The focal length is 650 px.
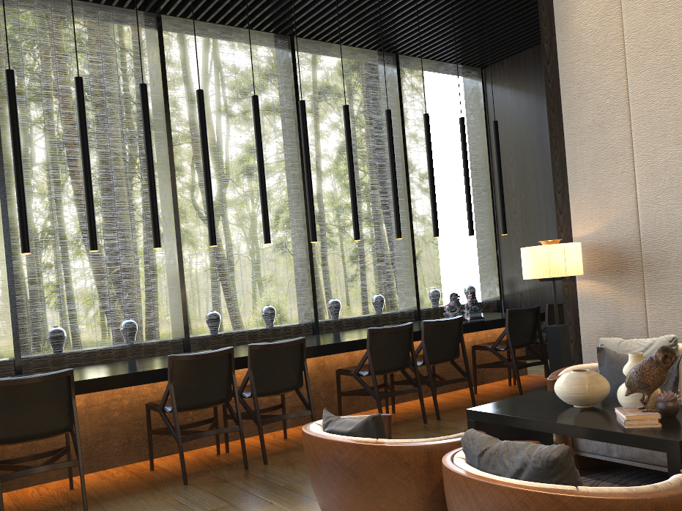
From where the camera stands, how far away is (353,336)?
19.3ft

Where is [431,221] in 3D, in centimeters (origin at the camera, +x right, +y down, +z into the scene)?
(114, -43, 829)

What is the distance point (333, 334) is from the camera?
6.37m

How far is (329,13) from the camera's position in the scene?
684 cm

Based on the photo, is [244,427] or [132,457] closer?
[132,457]

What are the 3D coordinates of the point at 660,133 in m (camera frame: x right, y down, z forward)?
(1.90, -0.72, 3.92)

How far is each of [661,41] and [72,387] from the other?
13.2ft

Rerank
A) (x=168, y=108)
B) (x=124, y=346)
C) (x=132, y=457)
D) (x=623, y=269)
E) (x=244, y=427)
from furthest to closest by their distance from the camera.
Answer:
1. (x=168, y=108)
2. (x=124, y=346)
3. (x=244, y=427)
4. (x=132, y=457)
5. (x=623, y=269)

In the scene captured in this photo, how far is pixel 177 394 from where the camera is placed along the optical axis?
417 centimetres

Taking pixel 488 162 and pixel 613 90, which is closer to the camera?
pixel 613 90

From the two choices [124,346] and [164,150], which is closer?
[124,346]

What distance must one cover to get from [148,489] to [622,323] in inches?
125

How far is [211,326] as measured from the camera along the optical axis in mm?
6460

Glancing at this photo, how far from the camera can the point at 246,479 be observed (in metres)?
4.04

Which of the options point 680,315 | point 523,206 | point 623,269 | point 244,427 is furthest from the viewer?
point 523,206

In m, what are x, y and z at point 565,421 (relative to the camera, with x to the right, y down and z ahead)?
(0.95, 0.70, 2.73)

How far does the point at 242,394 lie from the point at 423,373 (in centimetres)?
233

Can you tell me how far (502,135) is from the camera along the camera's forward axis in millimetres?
8733

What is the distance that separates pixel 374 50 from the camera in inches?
310

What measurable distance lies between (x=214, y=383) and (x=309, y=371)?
143cm

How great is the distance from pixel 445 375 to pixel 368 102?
19.4 metres

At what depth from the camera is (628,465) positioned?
3.68 metres

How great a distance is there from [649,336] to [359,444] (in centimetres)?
248
